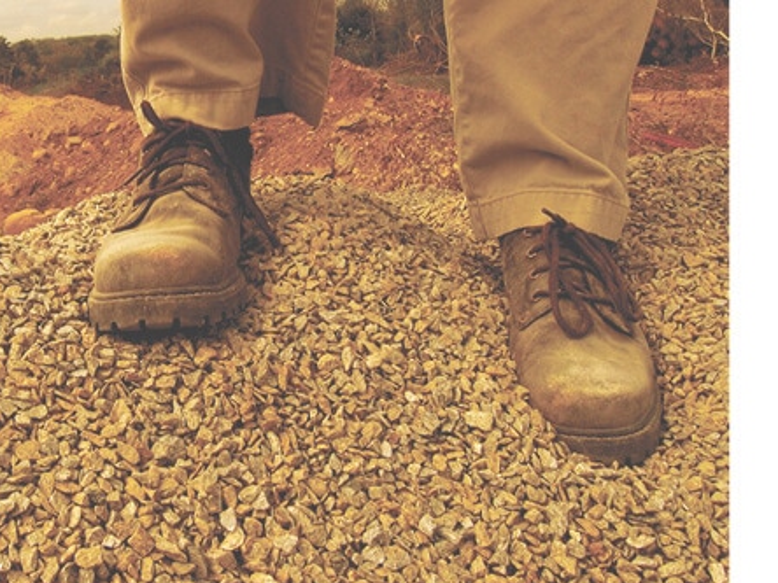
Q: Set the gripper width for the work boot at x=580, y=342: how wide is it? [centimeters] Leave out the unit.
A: 10.0
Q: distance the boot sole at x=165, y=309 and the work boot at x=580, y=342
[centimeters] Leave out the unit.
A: 31.3
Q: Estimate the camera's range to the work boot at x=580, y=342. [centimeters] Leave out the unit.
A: 93.2
